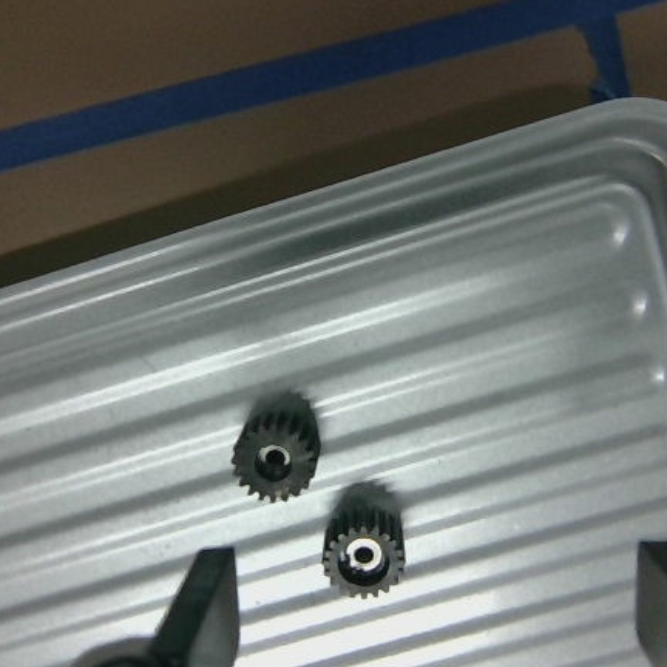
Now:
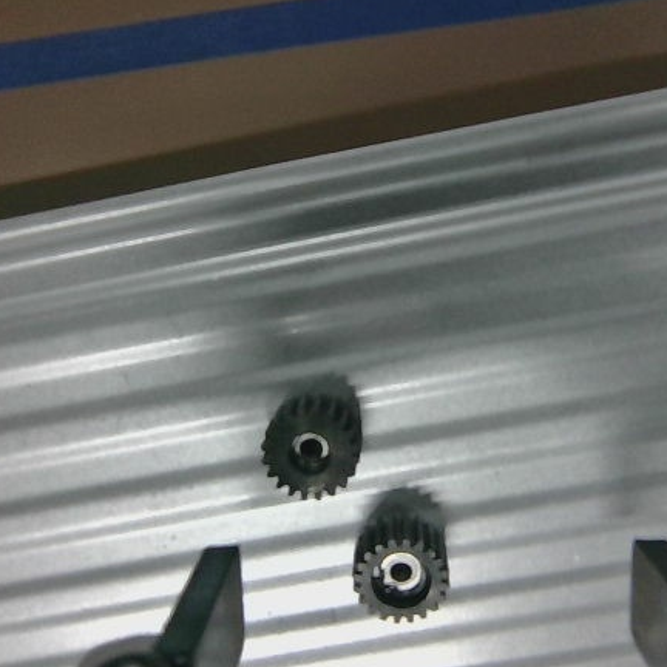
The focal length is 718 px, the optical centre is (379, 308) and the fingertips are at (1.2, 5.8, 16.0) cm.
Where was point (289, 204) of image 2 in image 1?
[236, 250]
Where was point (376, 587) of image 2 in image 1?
[343, 570]
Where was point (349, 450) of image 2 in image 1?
[306, 456]
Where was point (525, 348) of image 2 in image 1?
[451, 351]
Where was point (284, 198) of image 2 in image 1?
[232, 245]
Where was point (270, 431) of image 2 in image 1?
[238, 447]
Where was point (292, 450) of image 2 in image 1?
[259, 460]
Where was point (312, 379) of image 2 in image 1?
[272, 397]
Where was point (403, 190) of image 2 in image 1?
[332, 228]
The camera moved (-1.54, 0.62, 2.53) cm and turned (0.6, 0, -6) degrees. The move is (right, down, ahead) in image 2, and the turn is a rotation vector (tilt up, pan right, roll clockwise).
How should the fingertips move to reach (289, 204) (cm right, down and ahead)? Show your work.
Match in image 1: (236, 250)
Lens distortion: small
With the camera's turn undone = (236, 250) rotated by (-0.6, 0, 6) degrees = (243, 243)
Parallax in x = 243 - 289 = -46 px
Pixels from centre = 243 - 379 = -136 px
Depth = (focal length * move right - pixels from centre * move ahead) / parallax = (718 * (-1.54) - (-136) * 2.53) / (-46) = (-1105.72 - (-344.08)) / (-46) = -761.64 / (-46) = 16.6 cm
Right of the camera = (x - centre x) * depth / focal length = (289 - 379) * 16.6 / 718 = -2.1 cm
Down from the camera = (y - centre y) * depth / focal length = (204 - 308) * 16.6 / 718 = -2.4 cm
From the fingertips = (right, down, depth) - fingertips = (-2.1, -2.4, 16.6) - (1.2, 5.8, 16.0) = (-3.3, -8.2, 0.6) cm
Would closing now pinch that exact spot? no
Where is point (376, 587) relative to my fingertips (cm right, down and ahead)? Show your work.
Match in image 1: (343, 570)
Lens distortion: small
With the camera's turn undone = (343, 570) rotated by (-0.6, 0, 6) degrees = (315, 573)
Parallax in x = 315 - 376 = -61 px
Pixels from centre = 315 - 379 = -64 px
Depth = (focal length * move right - pixels from centre * move ahead) / parallax = (718 * (-1.54) - (-64) * 2.53) / (-61) = (-1105.72 - (-161.92)) / (-61) = -943.8 / (-61) = 15.5 cm
Right of the camera = (x - centre x) * depth / focal length = (376 - 379) * 15.5 / 718 = -0.1 cm
Down from the camera = (y - centre y) * depth / focal length = (587 - 308) * 15.5 / 718 = 6.0 cm
From the fingertips = (right, down, depth) - fingertips = (-0.1, 6.0, 15.5) - (1.2, 5.8, 16.0) = (-1.3, 0.2, -0.5) cm
Would closing now pinch that exact spot? yes
